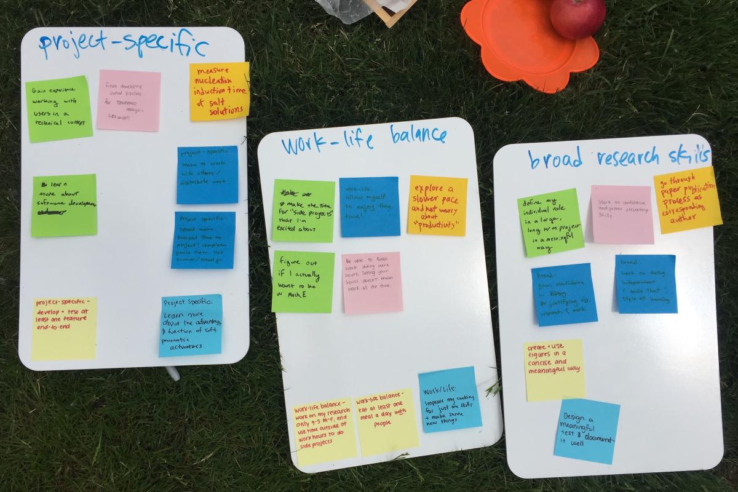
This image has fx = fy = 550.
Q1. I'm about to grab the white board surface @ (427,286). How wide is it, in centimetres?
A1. approximately 26.6 centimetres

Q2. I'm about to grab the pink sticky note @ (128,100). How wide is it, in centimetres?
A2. approximately 7.4 centimetres

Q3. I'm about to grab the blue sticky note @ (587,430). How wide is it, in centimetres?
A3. approximately 8.3 centimetres

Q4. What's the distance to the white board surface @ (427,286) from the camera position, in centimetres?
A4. approximately 68.6 centimetres

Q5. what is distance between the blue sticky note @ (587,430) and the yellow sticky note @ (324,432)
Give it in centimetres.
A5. approximately 33.0 centimetres

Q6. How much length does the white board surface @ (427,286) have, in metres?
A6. approximately 0.411 metres

